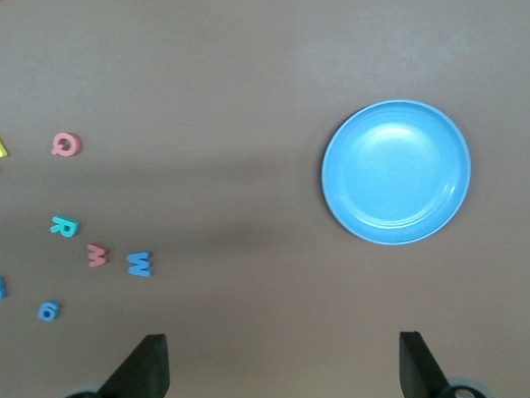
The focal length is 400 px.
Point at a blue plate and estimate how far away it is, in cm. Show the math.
Location: (396, 172)
Endpoints: (321, 172), (470, 172)
Span in pixels = 470 − 321 = 149 px
Actual span ≈ 19.9 cm
Distance = focal length × actual span ÷ span in pixels = 400 × 19.9 ÷ 149 = 53.4 cm
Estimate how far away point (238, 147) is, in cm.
54.5
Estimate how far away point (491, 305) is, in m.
0.593
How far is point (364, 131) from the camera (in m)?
0.533
